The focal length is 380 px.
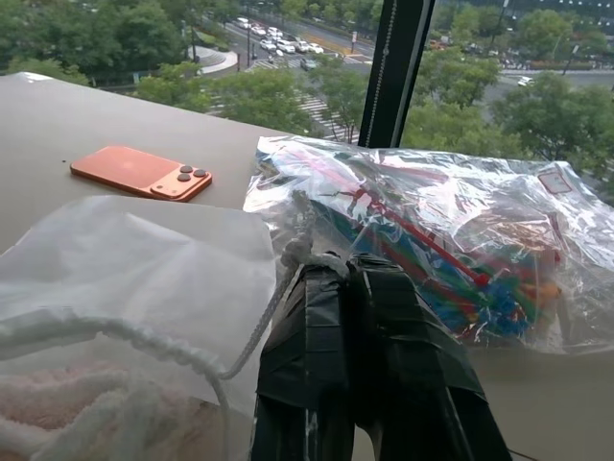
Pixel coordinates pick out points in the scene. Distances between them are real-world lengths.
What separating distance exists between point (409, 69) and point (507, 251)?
38.1 centimetres

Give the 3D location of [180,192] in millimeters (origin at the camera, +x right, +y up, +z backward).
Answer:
(-121, 37, -384)

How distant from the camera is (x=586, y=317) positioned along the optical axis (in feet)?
0.868

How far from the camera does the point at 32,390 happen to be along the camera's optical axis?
15.2 centimetres

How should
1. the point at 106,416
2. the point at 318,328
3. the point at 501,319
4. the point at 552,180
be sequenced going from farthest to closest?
the point at 552,180 → the point at 501,319 → the point at 106,416 → the point at 318,328

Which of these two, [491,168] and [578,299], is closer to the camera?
[578,299]

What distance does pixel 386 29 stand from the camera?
0.535 meters

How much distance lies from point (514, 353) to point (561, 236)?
97mm

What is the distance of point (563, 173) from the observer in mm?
372

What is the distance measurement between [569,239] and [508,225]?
45 millimetres

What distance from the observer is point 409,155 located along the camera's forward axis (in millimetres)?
386

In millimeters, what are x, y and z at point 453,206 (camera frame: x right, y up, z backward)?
(123, 19, -308)

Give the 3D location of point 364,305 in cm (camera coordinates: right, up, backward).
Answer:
(1.2, -1.4, -7.1)

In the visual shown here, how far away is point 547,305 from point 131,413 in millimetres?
261

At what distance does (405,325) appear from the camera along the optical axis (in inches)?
2.53

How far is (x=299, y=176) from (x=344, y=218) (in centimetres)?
8.3

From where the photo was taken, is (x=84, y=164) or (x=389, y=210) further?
(x=84, y=164)

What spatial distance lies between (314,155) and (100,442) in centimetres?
30.7

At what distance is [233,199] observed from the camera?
38.2 centimetres

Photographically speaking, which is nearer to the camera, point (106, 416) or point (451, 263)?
point (106, 416)

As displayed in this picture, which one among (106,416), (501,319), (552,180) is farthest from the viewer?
(552,180)

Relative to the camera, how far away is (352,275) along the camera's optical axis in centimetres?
8.2

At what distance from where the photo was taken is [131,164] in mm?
432
